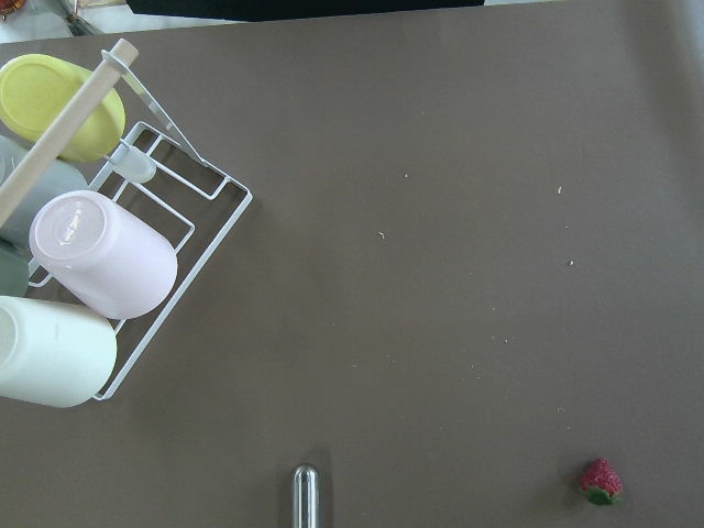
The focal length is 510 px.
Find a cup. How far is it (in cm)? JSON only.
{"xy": [57, 345], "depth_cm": 32.4}
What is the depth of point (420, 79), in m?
0.51
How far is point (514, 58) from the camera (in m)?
0.51
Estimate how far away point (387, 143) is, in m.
0.50
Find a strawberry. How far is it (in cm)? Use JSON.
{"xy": [600, 483], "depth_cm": 41.9}
